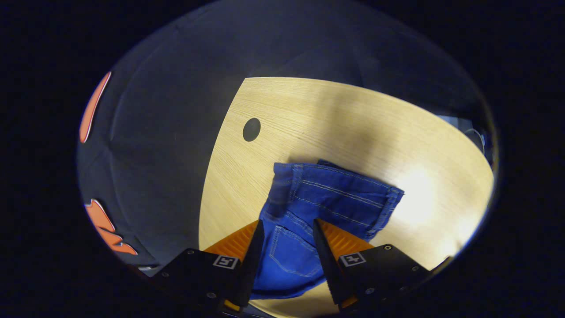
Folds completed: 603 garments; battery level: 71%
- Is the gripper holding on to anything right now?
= Nothing clearly held; its fingers are at the denim
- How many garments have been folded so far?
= 603 garments
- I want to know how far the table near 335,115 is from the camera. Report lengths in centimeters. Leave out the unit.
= 18.2
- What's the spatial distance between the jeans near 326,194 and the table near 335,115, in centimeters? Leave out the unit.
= 12.6
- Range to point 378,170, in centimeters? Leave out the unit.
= 14.4
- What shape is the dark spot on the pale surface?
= It is a rounded oval.
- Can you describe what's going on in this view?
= A folded blue denim garment with light stitching lies on a light wooden table. Two black and orange gripper fingers reach in from the bottom, and a bright reflection shines on the right side of the table. A large dark area with orange-red markings is visible on the left.
